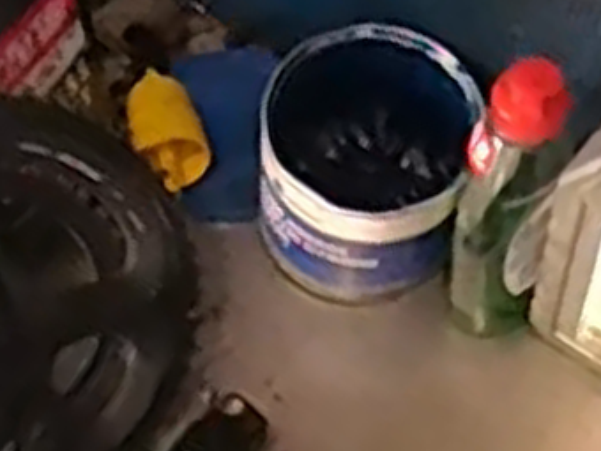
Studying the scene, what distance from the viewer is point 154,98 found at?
70.0cm

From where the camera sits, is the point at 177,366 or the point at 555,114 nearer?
the point at 555,114

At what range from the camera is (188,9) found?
0.760 metres

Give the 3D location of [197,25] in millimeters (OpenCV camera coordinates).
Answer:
(-58, -111, 764)

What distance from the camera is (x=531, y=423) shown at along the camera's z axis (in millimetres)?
648

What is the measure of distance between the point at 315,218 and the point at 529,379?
0.463 feet

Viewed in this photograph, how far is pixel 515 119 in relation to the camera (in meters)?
0.557

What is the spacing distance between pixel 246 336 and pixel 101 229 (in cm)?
11.4

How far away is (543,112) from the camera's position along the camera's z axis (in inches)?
21.76

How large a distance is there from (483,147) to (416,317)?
138 millimetres

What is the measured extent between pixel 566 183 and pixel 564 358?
13.4 cm

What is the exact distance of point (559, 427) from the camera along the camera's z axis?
2.120ft

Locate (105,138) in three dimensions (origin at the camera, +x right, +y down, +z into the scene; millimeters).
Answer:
(-84, -37, 591)

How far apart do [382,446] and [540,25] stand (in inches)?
8.20

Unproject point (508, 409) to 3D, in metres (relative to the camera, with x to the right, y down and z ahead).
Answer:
(0.100, 0.089, 0.655)

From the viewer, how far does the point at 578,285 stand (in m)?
0.608

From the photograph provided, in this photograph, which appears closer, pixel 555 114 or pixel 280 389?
pixel 555 114

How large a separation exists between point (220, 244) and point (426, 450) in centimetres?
15.3

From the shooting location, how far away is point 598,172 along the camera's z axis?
54.2 centimetres

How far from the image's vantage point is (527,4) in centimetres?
59.3
